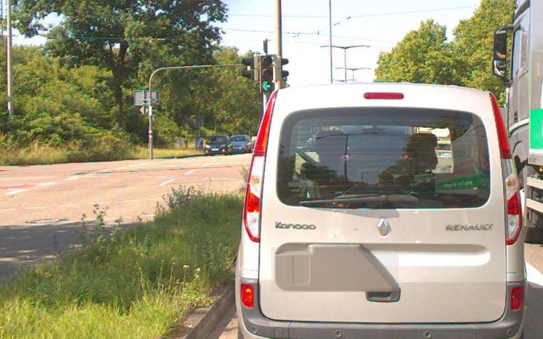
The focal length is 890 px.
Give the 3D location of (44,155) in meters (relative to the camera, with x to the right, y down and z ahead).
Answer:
(-11.79, -0.74, 48.06)

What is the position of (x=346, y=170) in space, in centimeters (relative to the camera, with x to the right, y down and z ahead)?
(59, 1, 698)

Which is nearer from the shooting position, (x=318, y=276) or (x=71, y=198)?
(x=318, y=276)

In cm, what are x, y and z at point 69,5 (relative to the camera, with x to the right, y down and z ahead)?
(-1494, -1166, 6744)

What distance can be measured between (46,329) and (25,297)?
144cm

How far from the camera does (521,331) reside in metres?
4.88

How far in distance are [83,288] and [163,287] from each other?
28.4 inches

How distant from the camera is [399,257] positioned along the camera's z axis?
16.2 feet

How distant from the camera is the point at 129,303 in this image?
662 centimetres

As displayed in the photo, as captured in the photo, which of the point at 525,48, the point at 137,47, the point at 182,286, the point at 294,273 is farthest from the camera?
the point at 137,47

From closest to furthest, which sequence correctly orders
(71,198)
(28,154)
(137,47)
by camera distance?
1. (71,198)
2. (28,154)
3. (137,47)

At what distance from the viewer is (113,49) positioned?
72.8 m

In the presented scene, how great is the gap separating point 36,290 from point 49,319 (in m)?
1.43

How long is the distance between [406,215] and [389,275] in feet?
1.08

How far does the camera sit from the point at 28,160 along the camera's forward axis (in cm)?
4680

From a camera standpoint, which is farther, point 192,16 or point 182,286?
point 192,16

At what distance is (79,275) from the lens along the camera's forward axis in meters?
7.64

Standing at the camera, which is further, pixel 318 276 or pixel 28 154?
pixel 28 154

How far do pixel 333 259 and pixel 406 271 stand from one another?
1.39 feet

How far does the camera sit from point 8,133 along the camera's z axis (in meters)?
48.9

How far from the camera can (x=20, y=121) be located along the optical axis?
49783 mm

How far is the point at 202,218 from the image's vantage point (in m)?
12.5

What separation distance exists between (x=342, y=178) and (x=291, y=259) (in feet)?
5.93
